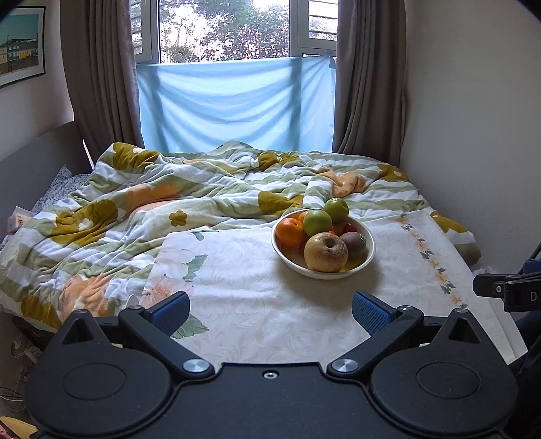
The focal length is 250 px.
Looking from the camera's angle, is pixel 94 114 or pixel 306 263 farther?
pixel 94 114

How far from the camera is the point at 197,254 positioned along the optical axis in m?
0.471

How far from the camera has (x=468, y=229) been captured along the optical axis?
0.856 m

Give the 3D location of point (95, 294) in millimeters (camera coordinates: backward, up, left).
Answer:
(-604, -173, 521)

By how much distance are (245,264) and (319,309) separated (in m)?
0.157

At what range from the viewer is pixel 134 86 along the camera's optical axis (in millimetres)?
1126

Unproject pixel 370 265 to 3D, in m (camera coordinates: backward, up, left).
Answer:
(-0.442, -0.055, -0.186)

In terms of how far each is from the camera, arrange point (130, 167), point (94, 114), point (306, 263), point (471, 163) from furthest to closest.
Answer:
1. point (94, 114)
2. point (130, 167)
3. point (471, 163)
4. point (306, 263)

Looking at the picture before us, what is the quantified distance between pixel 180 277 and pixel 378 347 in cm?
40.4

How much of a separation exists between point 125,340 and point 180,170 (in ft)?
3.278

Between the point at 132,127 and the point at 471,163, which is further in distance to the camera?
the point at 132,127

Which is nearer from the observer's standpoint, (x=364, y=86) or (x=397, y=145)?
(x=364, y=86)

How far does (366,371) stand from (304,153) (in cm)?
140.8

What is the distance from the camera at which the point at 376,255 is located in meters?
0.463

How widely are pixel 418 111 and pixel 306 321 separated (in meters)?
1.350

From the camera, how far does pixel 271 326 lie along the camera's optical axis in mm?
349

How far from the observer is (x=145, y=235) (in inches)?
30.72

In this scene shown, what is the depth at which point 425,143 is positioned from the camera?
1101 millimetres

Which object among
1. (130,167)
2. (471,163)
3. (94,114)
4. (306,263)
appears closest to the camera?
(306,263)

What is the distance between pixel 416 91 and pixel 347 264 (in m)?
1.274

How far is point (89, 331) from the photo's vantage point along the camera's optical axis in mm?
69

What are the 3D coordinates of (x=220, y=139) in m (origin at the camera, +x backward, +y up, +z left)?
(-1.558, 0.639, 0.331)

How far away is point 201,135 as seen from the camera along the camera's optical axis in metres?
1.533
